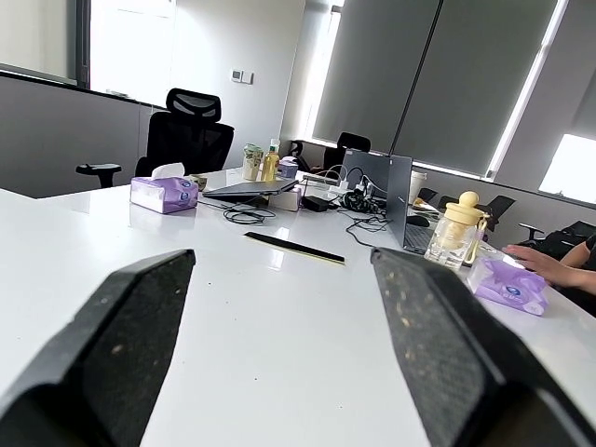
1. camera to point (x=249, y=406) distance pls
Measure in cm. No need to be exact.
About 24 centimeters.
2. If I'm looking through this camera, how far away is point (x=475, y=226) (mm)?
About 593 millimeters.
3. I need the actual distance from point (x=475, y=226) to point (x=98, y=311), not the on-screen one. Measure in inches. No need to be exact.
About 27 inches.
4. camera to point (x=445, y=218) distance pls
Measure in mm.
About 619 millimeters.
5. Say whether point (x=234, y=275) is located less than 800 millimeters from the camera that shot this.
Yes.
